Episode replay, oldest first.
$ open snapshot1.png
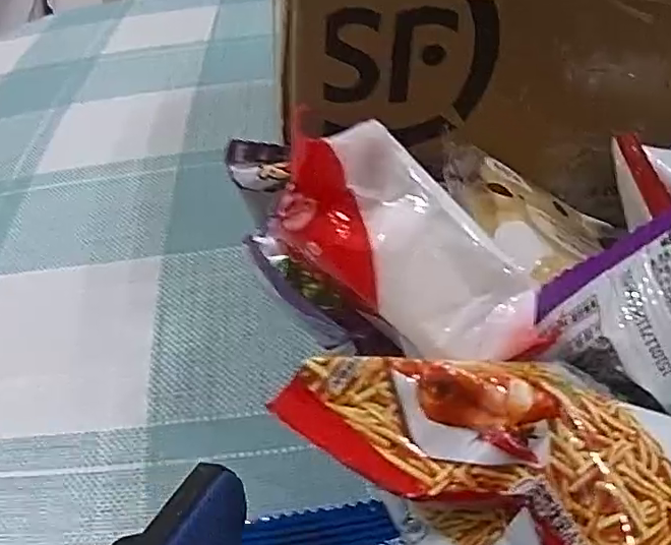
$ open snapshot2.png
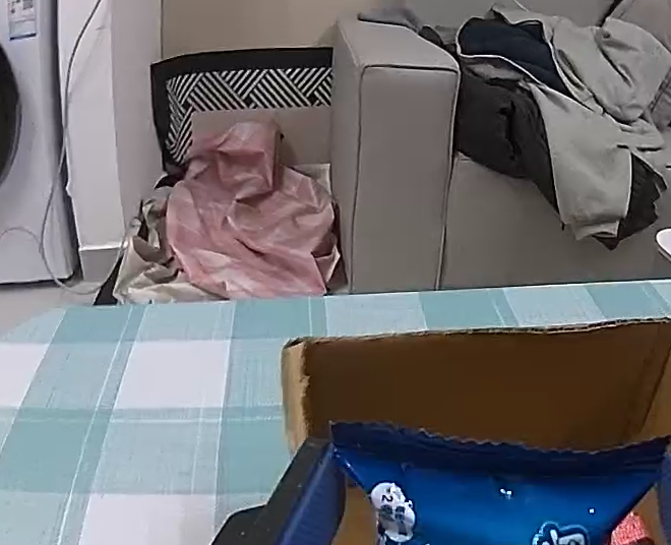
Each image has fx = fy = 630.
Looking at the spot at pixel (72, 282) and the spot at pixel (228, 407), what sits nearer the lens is the spot at pixel (228, 407).
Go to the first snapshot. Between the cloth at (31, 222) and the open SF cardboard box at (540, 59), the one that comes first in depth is the open SF cardboard box.
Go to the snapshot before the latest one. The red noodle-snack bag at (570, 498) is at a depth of 106 mm.
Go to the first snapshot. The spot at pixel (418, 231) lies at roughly 145 mm from the camera.
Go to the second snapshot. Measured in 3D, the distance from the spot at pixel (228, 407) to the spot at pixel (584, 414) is 275 mm.
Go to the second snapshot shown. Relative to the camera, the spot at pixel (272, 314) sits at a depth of 614 mm.
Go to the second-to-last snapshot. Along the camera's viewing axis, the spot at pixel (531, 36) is 216 mm out.
